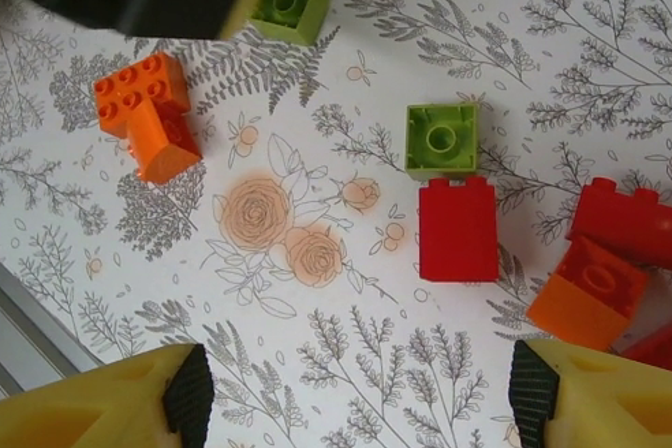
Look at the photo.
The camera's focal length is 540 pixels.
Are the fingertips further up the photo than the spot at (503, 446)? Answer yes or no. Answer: Yes.
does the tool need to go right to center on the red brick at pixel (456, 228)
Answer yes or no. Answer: Yes
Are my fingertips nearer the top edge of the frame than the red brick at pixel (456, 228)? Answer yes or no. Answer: No.
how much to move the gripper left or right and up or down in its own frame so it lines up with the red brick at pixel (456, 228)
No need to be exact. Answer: Move 0.04 meters right and 0.05 meters down.
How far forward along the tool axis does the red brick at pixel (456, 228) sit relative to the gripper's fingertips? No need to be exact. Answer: About 0.12 meters, forward only.
